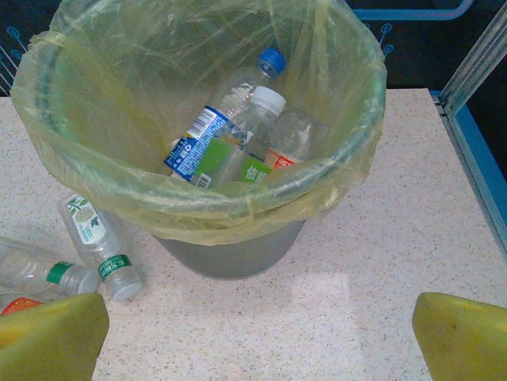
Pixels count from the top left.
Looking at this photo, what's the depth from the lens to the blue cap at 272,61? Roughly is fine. 339 millimeters.
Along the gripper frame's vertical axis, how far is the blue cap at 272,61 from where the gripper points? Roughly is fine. 52 millimeters up.
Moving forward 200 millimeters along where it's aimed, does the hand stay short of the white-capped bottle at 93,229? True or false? True.
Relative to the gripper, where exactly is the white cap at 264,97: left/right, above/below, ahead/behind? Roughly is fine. 7 millimeters to the right, 24 millimeters up, 234 millimeters forward.
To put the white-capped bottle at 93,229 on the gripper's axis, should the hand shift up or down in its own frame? Down.
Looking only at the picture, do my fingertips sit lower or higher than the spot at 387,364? Higher.
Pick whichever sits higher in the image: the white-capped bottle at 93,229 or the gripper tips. The white-capped bottle at 93,229.
